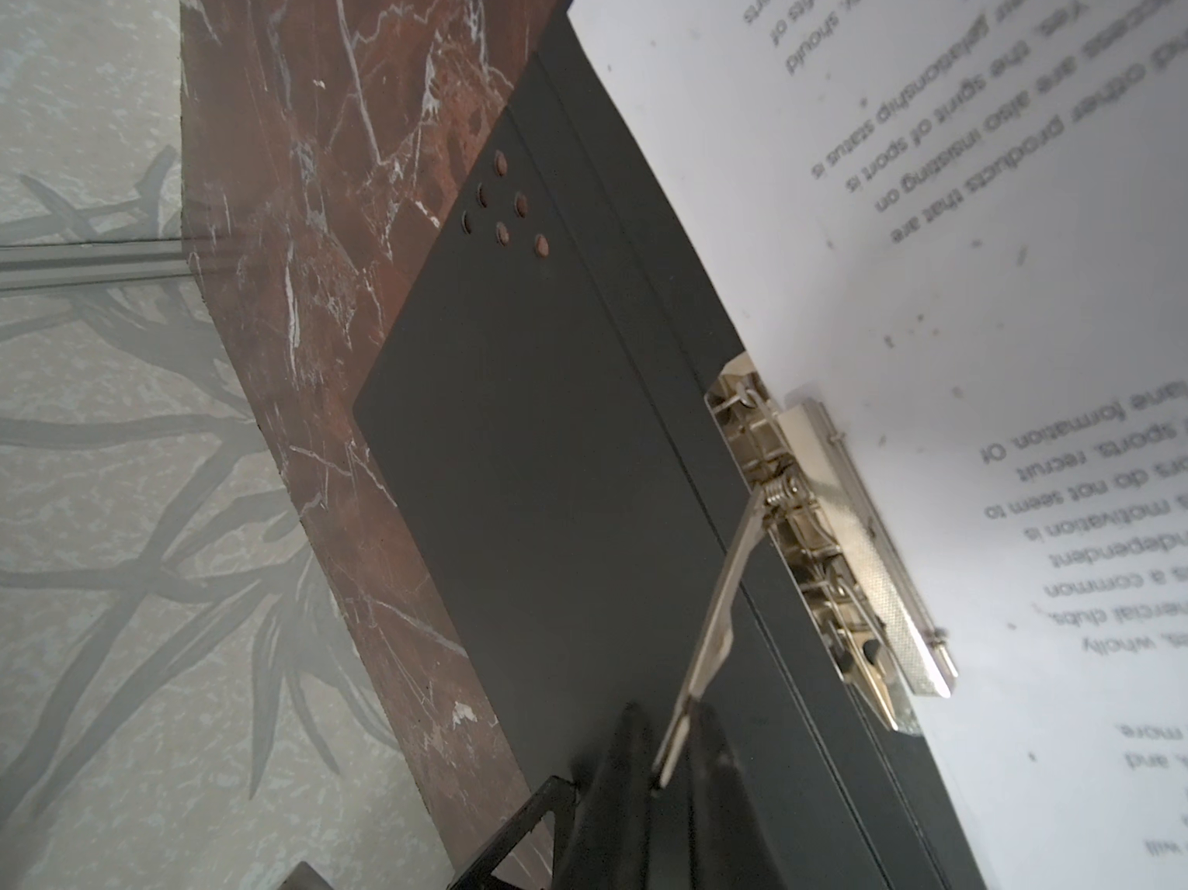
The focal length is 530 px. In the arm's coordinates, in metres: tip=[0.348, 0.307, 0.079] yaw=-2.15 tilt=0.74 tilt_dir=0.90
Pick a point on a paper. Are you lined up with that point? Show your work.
Paper: at (1047, 196)
Spot straight below the gripper: (810, 568)
Error right in the image ≈ 0.030 m
Error up in the image ≈ 0.083 m
Image right, in the arm's axes = (cos(yaw), sin(yaw)) = (cos(-2.15), sin(-2.15)) = (-0.547, -0.837)
Image up, in the arm's axes = (-sin(yaw), cos(yaw)) = (0.837, -0.547)
Move = error right × image right + error up × image up = 0.030 × (-0.547, -0.837) + 0.083 × (0.837, -0.547) = (0.053, -0.071) m
New position = tip + move = (0.348, 0.307) + (0.053, -0.071) = (0.401, 0.236) m
Length of the move = √(0.053² + (-0.071)²) = 0.089 m
Lined up (within 0.02 m)? 0.089 ≥ 0.02, so no
